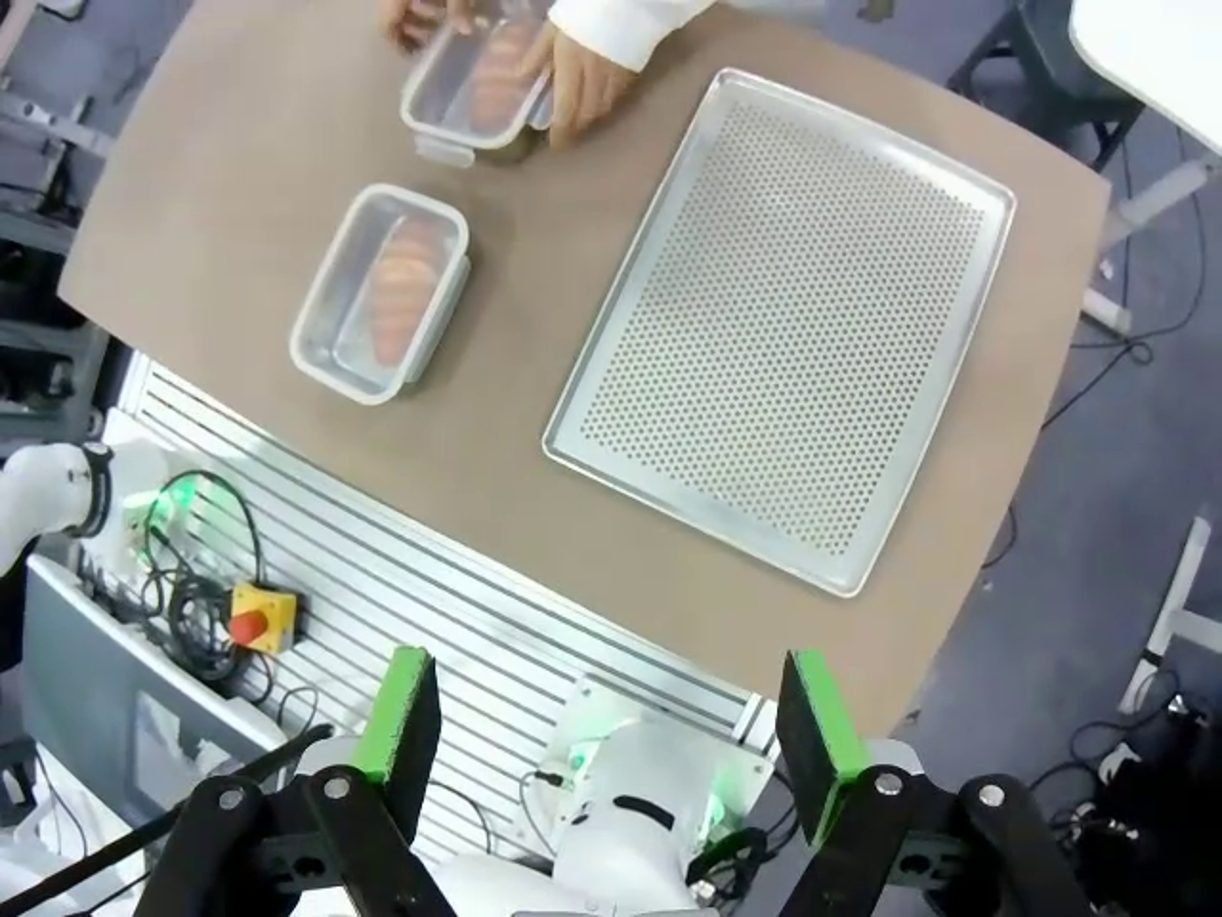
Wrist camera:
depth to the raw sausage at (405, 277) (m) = 0.601
